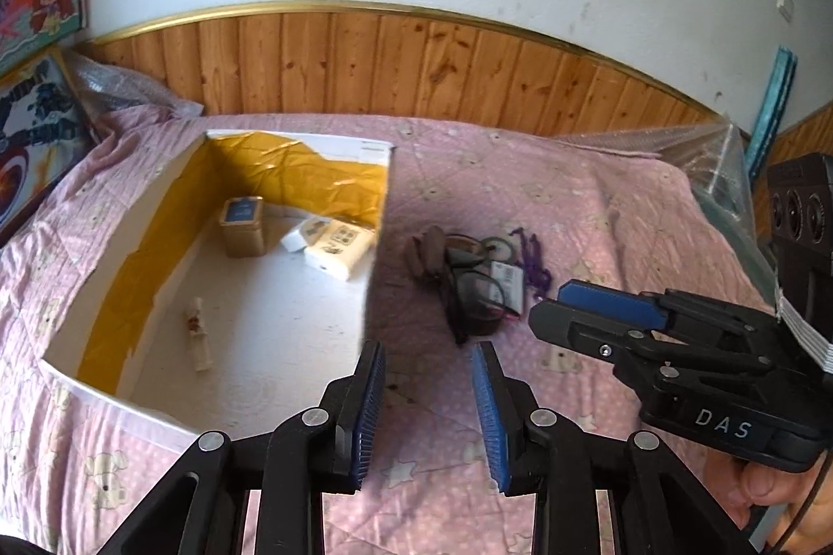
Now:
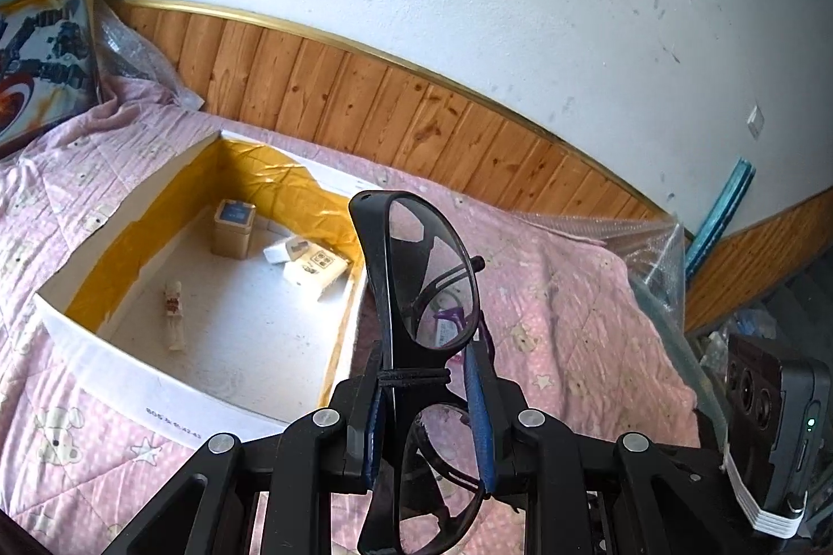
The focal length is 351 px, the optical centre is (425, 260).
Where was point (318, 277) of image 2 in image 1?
[342, 256]
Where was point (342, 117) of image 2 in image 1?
[347, 79]
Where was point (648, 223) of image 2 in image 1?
[700, 127]
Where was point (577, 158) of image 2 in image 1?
[610, 67]
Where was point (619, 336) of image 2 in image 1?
[692, 257]
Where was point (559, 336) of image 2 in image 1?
[627, 268]
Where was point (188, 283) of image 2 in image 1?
[209, 296]
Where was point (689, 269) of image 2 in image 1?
[750, 172]
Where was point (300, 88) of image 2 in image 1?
[295, 63]
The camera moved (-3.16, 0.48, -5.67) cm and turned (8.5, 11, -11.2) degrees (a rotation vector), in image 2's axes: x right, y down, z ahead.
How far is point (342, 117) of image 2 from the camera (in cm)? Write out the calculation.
Same point in image 1: (347, 79)
Lens distortion: too large to triangulate
Depth by eye ~ 67.7 cm
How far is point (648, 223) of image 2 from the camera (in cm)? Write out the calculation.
Same point in image 1: (700, 127)
Lens distortion: too large to triangulate
Depth by eye ~ 91.6 cm
